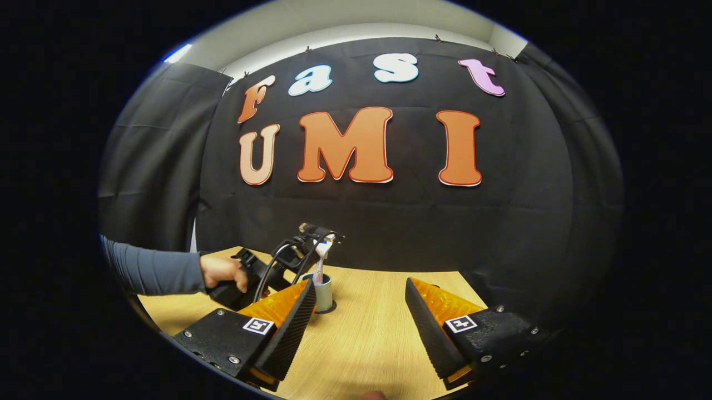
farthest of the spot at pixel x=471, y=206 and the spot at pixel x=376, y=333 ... spot at pixel x=471, y=206
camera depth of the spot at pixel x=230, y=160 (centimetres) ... 74.5
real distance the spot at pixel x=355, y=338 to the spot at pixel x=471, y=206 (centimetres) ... 54.5
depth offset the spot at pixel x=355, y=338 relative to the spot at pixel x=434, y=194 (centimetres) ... -28.9
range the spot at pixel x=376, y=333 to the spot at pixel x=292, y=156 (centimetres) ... 69.4
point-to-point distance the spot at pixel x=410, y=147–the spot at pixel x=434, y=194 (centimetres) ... 18.7
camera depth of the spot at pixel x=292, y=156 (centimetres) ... 64.2
